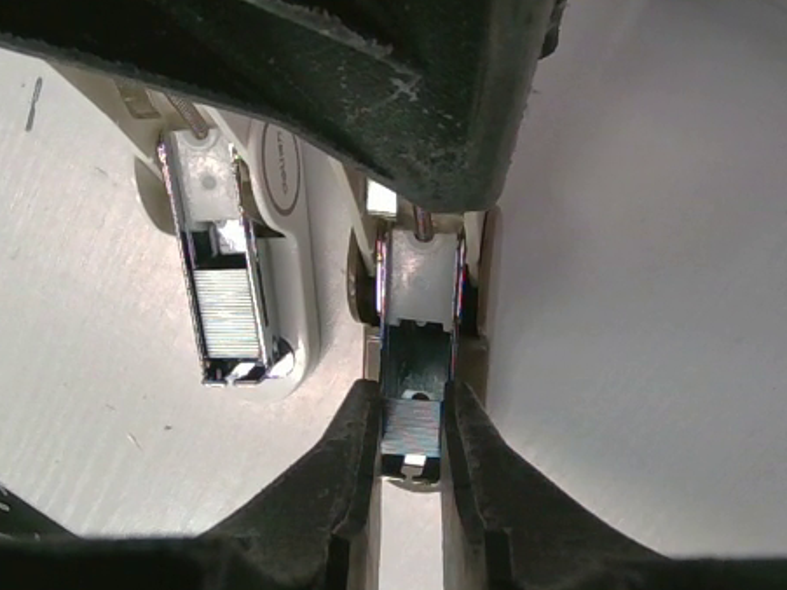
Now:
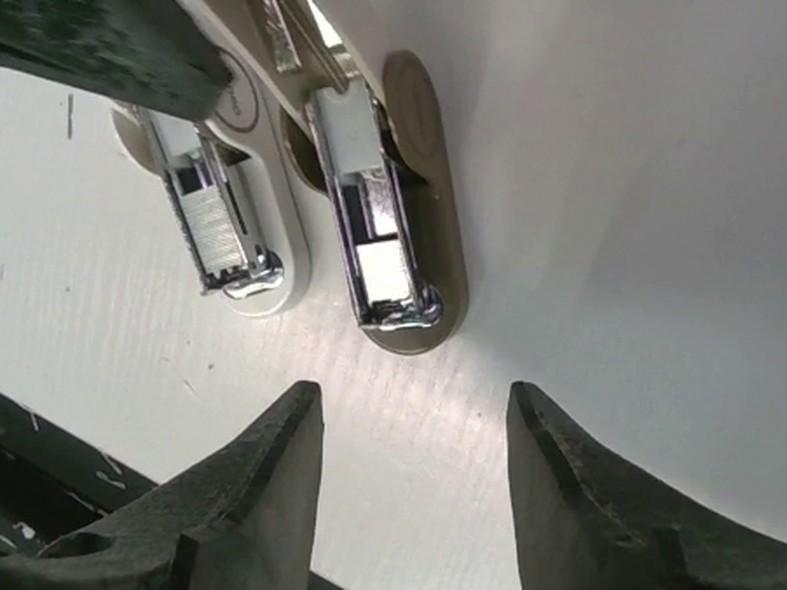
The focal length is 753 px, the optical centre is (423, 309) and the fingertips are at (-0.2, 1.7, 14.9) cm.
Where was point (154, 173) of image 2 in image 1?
[167, 231]
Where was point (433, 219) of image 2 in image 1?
[473, 367]
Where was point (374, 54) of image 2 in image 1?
[478, 215]
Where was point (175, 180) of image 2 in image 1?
[189, 242]
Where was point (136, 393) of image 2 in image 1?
[63, 434]
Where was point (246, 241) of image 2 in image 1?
[267, 333]
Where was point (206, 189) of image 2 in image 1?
[230, 266]
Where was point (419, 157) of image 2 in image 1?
[484, 317]
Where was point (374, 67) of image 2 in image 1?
[475, 228]
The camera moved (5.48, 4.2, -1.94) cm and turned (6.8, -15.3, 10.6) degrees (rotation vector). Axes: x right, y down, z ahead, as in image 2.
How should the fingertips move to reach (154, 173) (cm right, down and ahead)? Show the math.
Same point in image 1: (167, 231)
Lens distortion: small
With the camera's turn undone = (167, 231) rotated by (-6.8, 15.3, -10.6) degrees = (375, 350)
Parallax in x = 375 - 154 = 221 px
Pixels from centre = 375 - 423 = -48 px
Depth = (focal length * move right - pixels from centre * move ahead) / parallax = (753 * 5.48 - (-48) * (-1.94)) / 221 = (4126.44 - 93.12) / 221 = 4033.32 / 221 = 18.3 cm
Right of the camera = (x - centre x) * depth / focal length = (154 - 423) * 18.3 / 753 = -6.5 cm
Down from the camera = (y - centre y) * depth / focal length = (173 - 309) * 18.3 / 753 = -3.3 cm
From the fingertips = (right, down, depth) - fingertips = (-6.5, -3.3, 18.3) - (-0.2, 1.7, 14.9) = (-6.3, -5.0, 3.4) cm
Would the fingertips close on that exact spot? no
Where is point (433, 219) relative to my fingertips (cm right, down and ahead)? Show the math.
Same point in image 1: (473, 367)
Lens distortion: small
With the camera's turn undone = (473, 367) rotated by (-6.8, 15.3, -10.6) degrees = (705, 434)
Parallax in x = 705 - 433 = 272 px
Pixels from centre = 705 - 423 = 282 px
Depth = (focal length * move right - pixels from centre * move ahead) / parallax = (753 * 5.48 - 282 * (-1.94)) / 272 = (4126.44 - (-547.08)) / 272 = 4673.52 / 272 = 17.2 cm
Right of the camera = (x - centre x) * depth / focal length = (433 - 423) * 17.2 / 753 = 0.2 cm
Down from the camera = (y - centre y) * depth / focal length = (219 - 309) * 17.2 / 753 = -2.1 cm
From the fingertips = (right, down, depth) - fingertips = (0.2, -2.1, 17.2) - (-0.2, 1.7, 14.9) = (0.4, -3.8, 2.3) cm
Would the fingertips close on that exact spot? no
